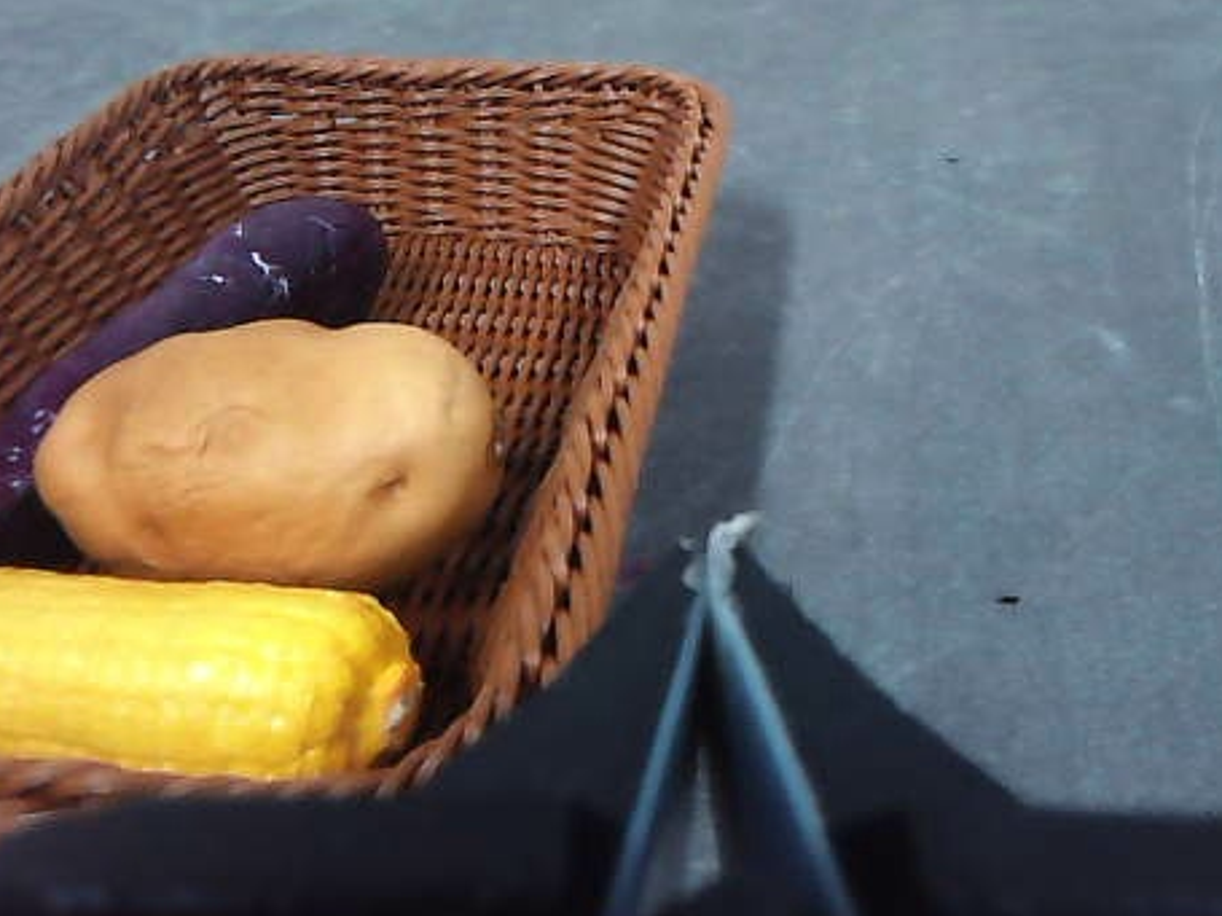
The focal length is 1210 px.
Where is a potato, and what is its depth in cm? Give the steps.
Pixel: (286, 452)
Endpoints: (41, 446), (501, 460)
Size in the image = √((501 − 41)² + (460 − 446)²) = 460 px
Actual size ≈ 9.1 cm
Depth = focal length × actual size / size in the image = 1210 × 9.1 / 460 = 23.9 cm
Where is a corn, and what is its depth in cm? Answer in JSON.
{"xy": [251, 680], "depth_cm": 20.5}
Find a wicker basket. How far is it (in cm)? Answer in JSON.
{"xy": [535, 192], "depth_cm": 40.4}
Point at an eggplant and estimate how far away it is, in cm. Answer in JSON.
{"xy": [310, 256], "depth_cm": 32.9}
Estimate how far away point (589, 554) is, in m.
0.217
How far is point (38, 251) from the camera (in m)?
0.331
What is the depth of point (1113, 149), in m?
0.499
